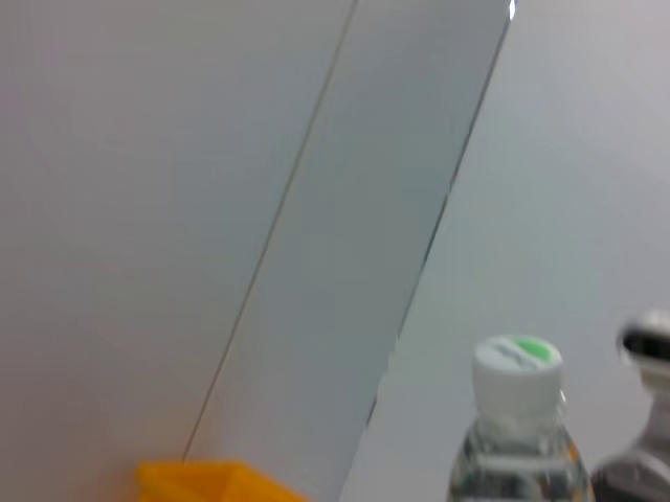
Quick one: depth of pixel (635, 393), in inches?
33.9
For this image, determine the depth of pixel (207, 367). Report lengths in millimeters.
565
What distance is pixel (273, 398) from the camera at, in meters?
0.677
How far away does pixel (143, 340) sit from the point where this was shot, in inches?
19.3
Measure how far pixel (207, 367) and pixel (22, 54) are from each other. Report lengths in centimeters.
30.6
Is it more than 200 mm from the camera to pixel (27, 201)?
yes
